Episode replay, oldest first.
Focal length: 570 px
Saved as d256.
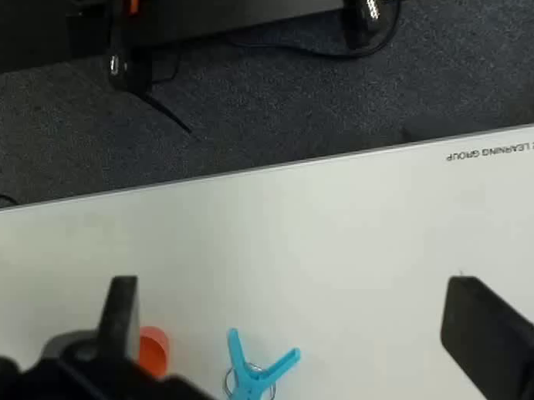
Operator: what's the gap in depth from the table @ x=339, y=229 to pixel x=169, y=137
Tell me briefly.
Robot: Roughly 30.2 inches.
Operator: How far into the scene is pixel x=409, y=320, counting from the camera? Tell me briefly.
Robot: Roughly 24.6 inches from the viewpoint.
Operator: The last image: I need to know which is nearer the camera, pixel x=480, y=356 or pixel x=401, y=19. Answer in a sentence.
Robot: Pixel x=480, y=356 is nearer.
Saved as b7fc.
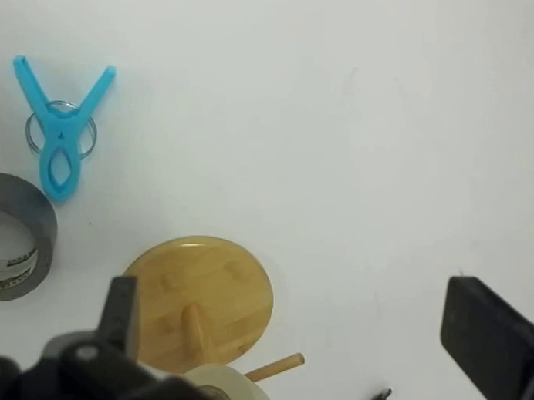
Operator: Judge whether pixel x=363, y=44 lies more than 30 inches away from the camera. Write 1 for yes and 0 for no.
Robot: 0
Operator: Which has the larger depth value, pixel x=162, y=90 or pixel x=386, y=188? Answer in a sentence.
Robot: Pixel x=386, y=188 lies farther out.
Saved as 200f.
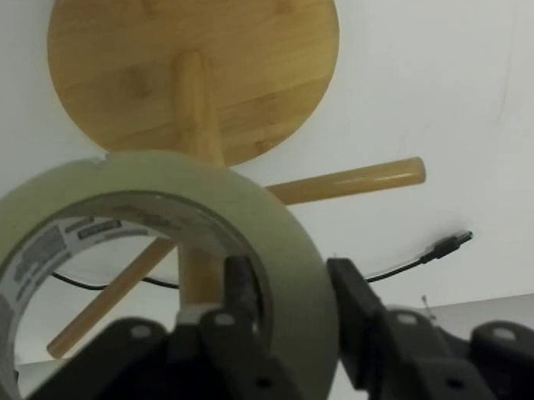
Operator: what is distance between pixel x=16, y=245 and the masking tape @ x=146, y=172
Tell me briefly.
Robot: Around 1.7 inches, point to point.
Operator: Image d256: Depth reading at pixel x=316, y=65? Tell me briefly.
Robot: Roughly 52.0 inches.
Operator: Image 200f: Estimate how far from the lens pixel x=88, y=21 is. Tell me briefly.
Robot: Maybe 11.4 inches.
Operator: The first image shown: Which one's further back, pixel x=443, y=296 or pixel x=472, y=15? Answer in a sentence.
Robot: That would be pixel x=472, y=15.
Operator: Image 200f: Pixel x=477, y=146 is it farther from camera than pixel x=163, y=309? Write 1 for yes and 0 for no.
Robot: 0
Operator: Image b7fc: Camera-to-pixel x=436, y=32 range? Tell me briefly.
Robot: About 20.1 inches from the camera.
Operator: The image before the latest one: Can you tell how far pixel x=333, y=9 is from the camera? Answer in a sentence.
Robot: Its depth is about 18.8 inches.
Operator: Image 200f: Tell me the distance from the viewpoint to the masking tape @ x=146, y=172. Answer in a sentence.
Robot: It's 6.4 inches away.
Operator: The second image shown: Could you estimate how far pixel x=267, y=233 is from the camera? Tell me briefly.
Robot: Estimated at 21.9 inches.
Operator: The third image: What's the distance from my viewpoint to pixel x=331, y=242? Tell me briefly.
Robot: Around 18.4 inches.
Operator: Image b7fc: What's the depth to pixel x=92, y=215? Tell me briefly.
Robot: Close to 19.8 inches.
